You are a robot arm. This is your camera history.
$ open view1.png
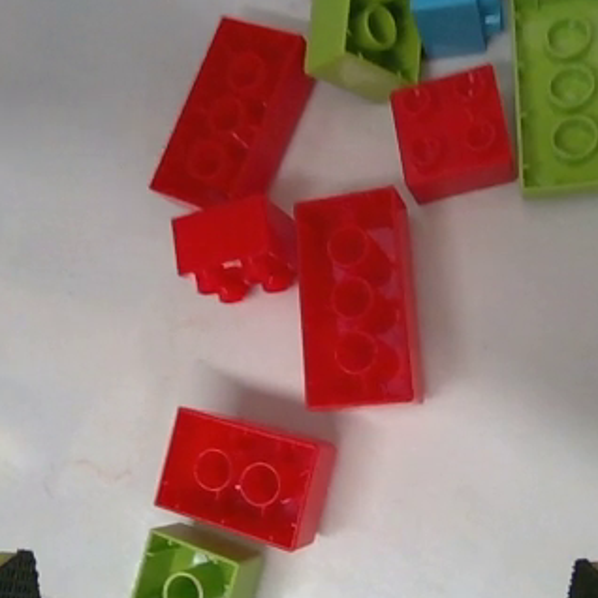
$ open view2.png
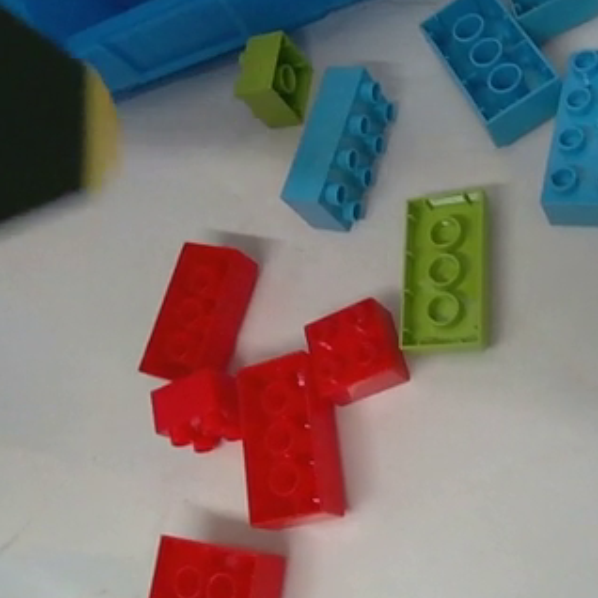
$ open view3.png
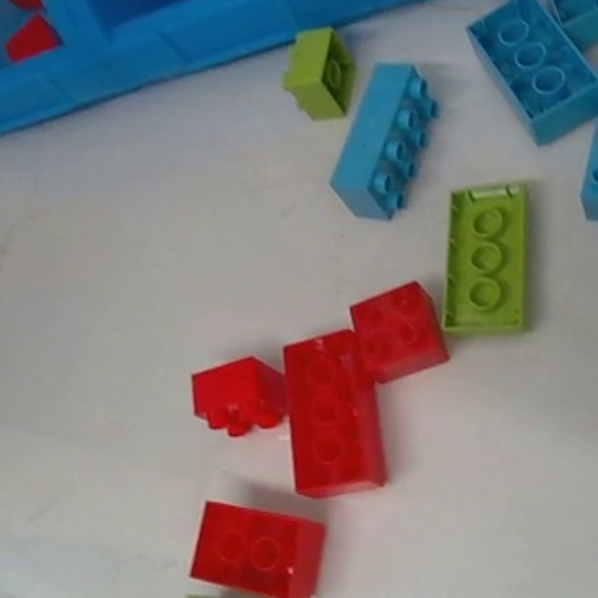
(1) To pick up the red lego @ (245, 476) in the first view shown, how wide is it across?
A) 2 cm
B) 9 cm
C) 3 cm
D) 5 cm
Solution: C) 3 cm
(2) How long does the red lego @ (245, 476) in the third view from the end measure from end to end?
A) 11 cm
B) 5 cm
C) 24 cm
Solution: B) 5 cm
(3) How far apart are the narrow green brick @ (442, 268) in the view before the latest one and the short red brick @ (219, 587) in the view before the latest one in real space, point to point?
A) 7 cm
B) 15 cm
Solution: B) 15 cm
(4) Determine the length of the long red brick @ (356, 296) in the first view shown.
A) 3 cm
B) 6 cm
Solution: B) 6 cm
